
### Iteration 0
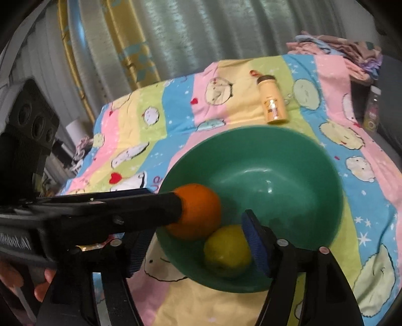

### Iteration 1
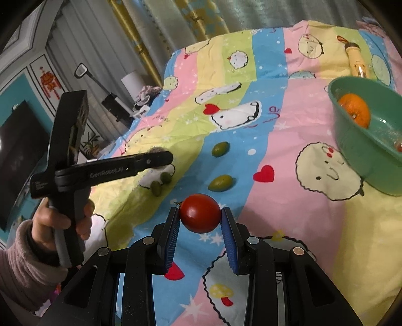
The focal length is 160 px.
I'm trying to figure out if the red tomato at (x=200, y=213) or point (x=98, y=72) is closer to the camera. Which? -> The red tomato at (x=200, y=213)
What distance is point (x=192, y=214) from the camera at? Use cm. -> 11.1 cm
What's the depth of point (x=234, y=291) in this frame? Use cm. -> 10.3 cm
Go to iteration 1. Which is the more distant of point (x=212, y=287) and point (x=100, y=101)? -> Point (x=100, y=101)
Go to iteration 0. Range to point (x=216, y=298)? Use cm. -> 13.0 cm
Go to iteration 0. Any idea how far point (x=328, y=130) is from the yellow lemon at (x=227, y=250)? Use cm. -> 42.1 cm
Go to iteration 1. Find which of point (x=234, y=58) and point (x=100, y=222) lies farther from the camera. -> Point (x=234, y=58)
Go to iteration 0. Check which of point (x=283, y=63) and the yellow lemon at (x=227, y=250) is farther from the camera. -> Point (x=283, y=63)
